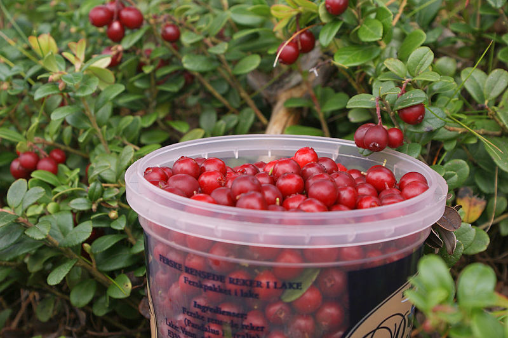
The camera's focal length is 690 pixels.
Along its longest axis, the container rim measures 10.6 cm.
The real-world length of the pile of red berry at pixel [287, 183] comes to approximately 10.7 cm.
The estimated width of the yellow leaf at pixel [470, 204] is 1.1 cm.
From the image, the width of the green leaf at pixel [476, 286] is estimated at 1.2 cm.
